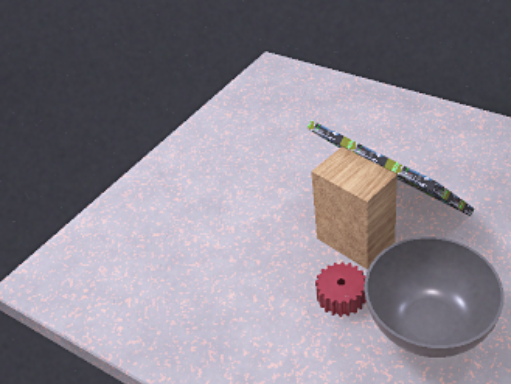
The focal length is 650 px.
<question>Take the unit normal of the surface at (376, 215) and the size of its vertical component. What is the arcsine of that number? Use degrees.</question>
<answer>0</answer>
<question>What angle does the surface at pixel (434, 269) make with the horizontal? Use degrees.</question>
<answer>53</answer>
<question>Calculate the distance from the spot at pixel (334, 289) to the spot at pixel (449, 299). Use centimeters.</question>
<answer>12.3</answer>
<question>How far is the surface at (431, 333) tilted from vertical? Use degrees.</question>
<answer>89</answer>
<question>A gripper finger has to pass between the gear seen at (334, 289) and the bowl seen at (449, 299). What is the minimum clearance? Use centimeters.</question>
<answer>1.1</answer>
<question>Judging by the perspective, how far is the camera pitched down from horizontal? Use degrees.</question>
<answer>43</answer>
